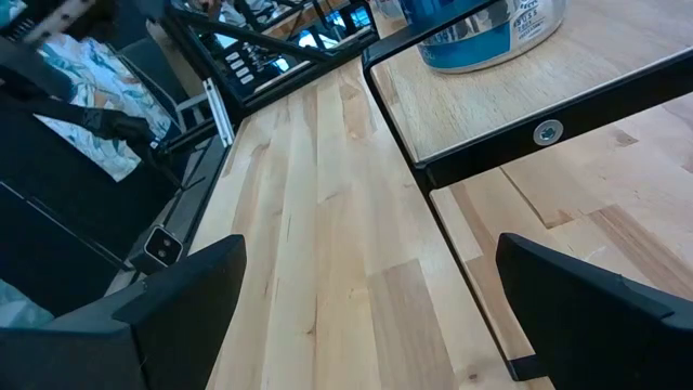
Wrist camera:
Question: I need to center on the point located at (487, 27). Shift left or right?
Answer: Right

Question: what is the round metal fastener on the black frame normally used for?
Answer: holding parts together

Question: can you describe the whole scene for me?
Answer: a light wooden surface made of joined boards fills most of the view, with two dark gripper fingers at the bottom. on the right there's a black-edged wooden shelf with the bottom of a blue and white container on it. the left side is darker, with black equipment and some patterned fabric.

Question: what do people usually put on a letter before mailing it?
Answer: a postage stamp

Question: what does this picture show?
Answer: a close, tilted view of a wooden work surface and a small black-framed shelf, seen from between two dark gripper fingers.

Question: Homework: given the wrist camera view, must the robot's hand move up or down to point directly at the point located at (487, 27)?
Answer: Up

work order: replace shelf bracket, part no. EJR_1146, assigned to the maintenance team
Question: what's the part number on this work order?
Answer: EJR_1146

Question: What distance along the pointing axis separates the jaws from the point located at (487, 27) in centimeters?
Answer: 3.3 cm

